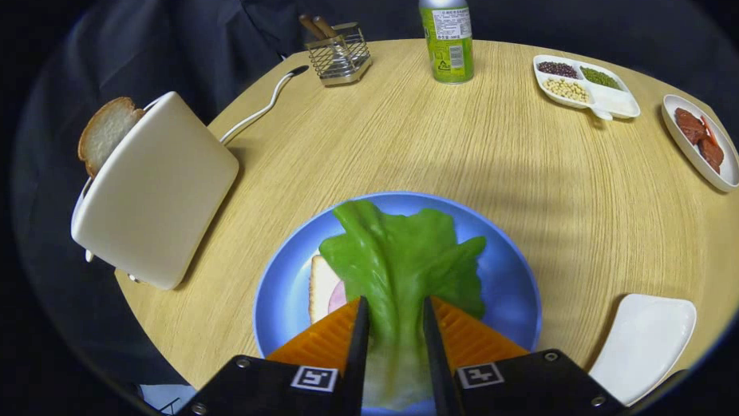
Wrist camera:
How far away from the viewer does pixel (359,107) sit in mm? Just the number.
353

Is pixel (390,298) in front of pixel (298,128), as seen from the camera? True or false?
true

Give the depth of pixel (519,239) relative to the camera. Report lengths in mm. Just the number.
185

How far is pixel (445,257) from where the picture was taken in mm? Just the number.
164

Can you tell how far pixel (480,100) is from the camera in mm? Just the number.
289

